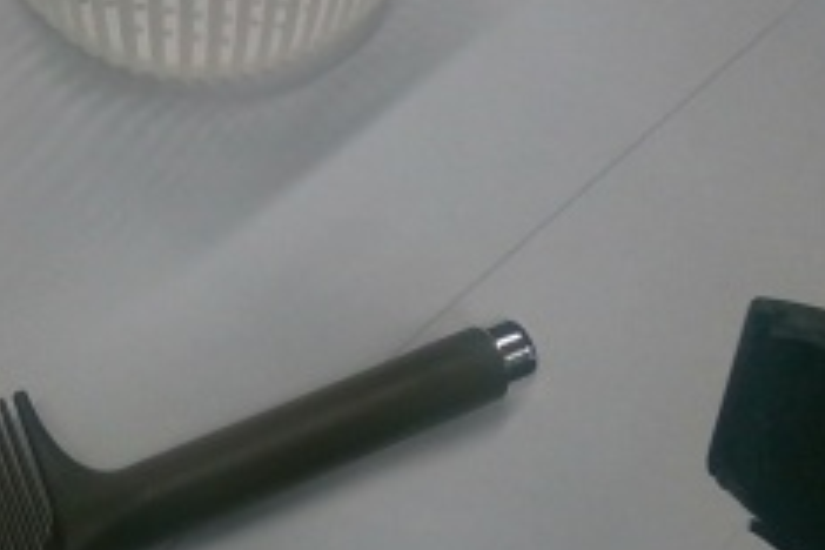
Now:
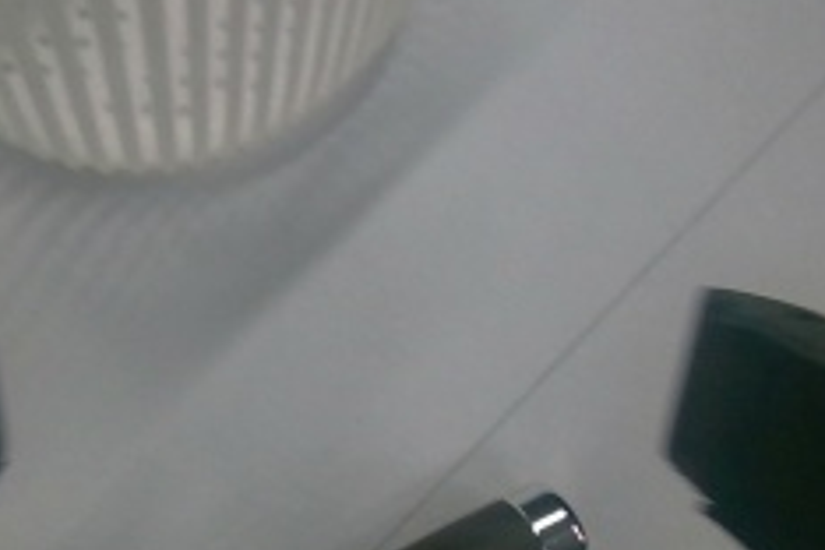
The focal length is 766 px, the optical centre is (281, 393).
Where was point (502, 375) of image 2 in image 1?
[472, 253]
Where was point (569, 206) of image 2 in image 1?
[528, 133]
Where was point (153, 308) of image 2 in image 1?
[193, 185]
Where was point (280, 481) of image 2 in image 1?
[292, 319]
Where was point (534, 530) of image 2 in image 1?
[497, 346]
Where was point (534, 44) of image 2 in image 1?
[502, 12]
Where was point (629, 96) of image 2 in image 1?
[577, 56]
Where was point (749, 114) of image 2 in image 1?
[673, 76]
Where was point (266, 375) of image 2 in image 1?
[283, 240]
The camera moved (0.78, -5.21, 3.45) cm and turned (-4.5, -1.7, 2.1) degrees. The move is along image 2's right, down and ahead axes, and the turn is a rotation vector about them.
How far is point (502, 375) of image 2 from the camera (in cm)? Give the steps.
Same point in image 1: (472, 253)
Lens distortion: small
Without the rotation = (472, 253) rotated by (4.5, 1.7, -2.1) degrees = (494, 181)
Disparity in y = 181 - 375 = -194 px
Pixels from centre = 181 - 393 = -212 px
Depth = (focal length * move down - pixels from centre * move ahead) / disparity = (766 * (-5.21) - (-212) * 3.45) / (-194) = (-3990.86 - (-731.4)) / (-194) = -3259.46 / (-194) = 16.8 cm
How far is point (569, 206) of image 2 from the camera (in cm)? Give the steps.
Same point in image 1: (528, 133)
Lens distortion: small
Without the rotation = (528, 133) rotated by (4.5, 1.7, -2.1) degrees = (550, 51)
Disparity in y = 51 - 206 = -155 px
Pixels from centre = 51 - 393 = -342 px
Depth = (focal length * move down - pixels from centre * move ahead) / disparity = (766 * (-5.21) - (-342) * 3.45) / (-155) = (-3990.86 - (-1179.9)) / (-155) = -2810.96 / (-155) = 18.1 cm
